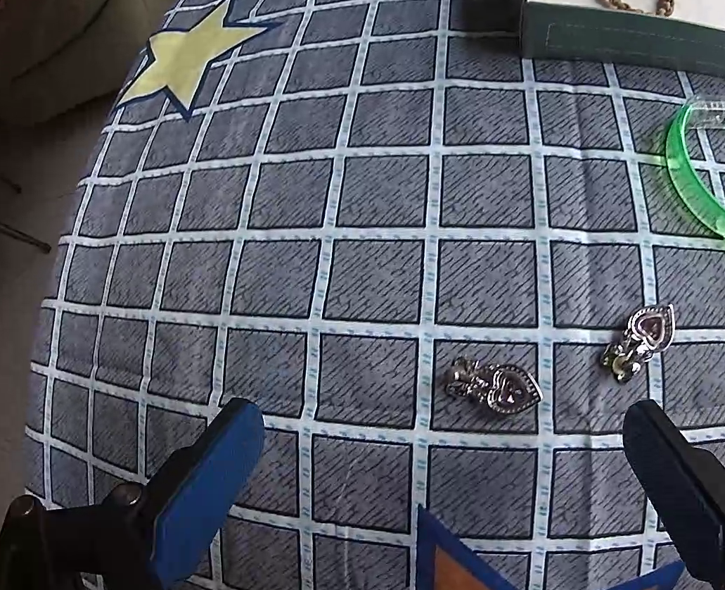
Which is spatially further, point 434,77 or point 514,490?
point 434,77

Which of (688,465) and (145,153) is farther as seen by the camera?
(145,153)

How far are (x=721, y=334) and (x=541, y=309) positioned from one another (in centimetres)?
7.7

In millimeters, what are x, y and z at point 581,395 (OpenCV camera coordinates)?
(76, 37, 137)

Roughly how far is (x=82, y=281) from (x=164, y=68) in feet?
0.51

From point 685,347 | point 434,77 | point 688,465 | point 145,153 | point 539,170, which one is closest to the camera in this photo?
point 688,465

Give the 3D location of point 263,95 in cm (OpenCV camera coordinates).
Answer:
(-5.8, -10.7, 21.6)

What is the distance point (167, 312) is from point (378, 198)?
0.11 metres

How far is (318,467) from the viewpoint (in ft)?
0.50

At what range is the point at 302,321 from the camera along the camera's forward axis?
171 mm

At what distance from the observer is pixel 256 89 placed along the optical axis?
0.22m

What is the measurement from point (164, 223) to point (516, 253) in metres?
0.17

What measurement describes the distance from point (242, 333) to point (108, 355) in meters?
0.09

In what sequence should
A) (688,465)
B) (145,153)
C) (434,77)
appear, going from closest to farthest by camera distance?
(688,465), (434,77), (145,153)

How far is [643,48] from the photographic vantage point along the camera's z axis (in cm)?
15.4

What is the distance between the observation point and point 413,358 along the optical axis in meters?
0.16

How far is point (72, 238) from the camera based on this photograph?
22.5 centimetres

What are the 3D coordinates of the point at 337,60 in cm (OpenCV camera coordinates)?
(-1.8, -12.5, 21.1)

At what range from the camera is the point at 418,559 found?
0.445 feet

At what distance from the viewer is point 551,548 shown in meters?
0.12

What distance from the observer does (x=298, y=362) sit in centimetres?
16.8

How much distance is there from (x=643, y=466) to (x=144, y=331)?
0.674 feet
